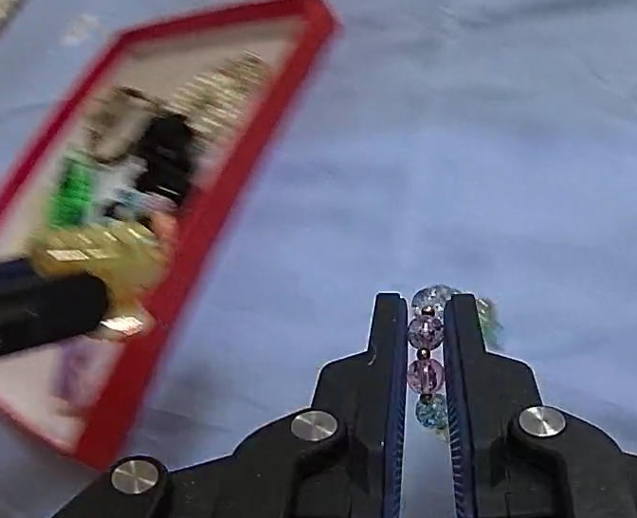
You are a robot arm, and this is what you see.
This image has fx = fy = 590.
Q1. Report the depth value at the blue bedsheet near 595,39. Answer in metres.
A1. 0.243 metres

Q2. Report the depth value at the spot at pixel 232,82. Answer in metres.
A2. 0.347 metres

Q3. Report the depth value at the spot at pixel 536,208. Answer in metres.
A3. 0.215 metres

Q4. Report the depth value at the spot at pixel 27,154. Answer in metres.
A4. 0.393 metres

